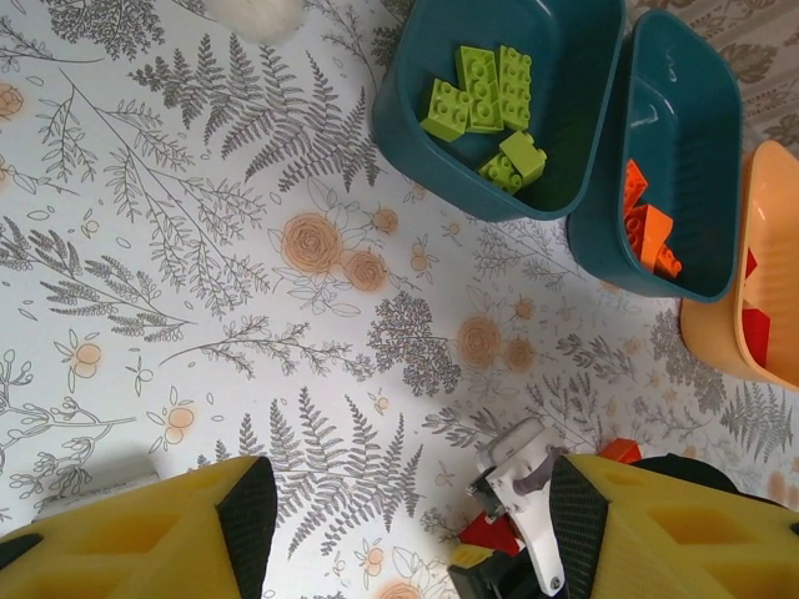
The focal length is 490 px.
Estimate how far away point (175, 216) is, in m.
0.28
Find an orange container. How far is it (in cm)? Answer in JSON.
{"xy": [769, 231], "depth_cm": 58.1}
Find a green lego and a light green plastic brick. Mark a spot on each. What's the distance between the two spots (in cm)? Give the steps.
Green lego: pixel (447, 111), depth ≈ 34.5 cm
Light green plastic brick: pixel (526, 156), depth ≈ 36.1 cm
Gap across the image ≈ 6.6 cm
Depth gap = 36.1 - 34.5 = 1.6 cm
Straight-line distance = √(gap across the image² + depth gap²) = √(6.6² + 1.6²) = 6.8 cm
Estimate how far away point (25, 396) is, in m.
0.24
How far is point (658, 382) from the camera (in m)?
0.47
